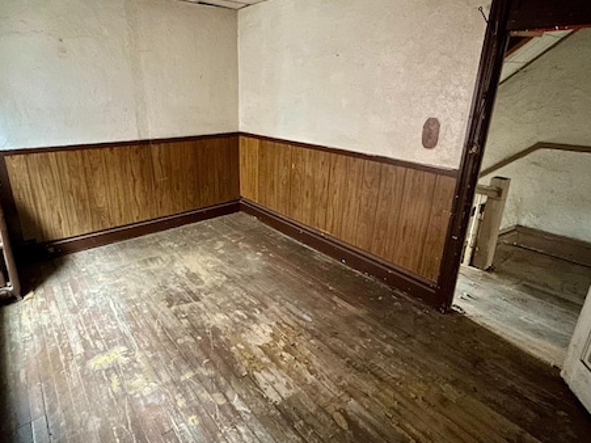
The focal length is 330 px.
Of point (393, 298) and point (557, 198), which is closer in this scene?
point (393, 298)

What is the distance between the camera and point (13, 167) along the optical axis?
2.85 metres

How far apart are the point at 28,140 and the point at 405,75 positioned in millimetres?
3349

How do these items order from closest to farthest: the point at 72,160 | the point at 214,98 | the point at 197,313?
the point at 197,313, the point at 72,160, the point at 214,98

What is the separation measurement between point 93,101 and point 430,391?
12.1ft

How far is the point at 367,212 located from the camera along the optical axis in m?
3.15

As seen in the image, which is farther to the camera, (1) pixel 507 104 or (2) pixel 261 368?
(1) pixel 507 104

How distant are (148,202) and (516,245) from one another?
462 centimetres

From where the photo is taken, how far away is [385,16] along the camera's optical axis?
2.58 meters

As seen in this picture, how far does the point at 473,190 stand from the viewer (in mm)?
2451

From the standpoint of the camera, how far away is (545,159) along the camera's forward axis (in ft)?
14.5

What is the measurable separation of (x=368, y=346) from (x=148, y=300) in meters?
1.72

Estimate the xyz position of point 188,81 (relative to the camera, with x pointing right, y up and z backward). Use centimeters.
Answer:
(-127, 164, -375)

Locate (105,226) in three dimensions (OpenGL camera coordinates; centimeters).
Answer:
(-211, -5, -353)

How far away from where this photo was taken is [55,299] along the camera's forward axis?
8.56 ft

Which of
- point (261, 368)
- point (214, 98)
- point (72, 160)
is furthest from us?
point (214, 98)

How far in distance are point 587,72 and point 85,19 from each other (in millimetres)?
5249

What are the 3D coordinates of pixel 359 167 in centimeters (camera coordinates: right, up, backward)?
(57, 50, -309)

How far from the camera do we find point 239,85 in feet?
13.8

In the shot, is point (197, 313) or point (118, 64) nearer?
point (197, 313)

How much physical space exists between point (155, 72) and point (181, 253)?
6.55 feet

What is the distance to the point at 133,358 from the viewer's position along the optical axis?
210cm

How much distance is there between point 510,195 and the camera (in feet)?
15.9
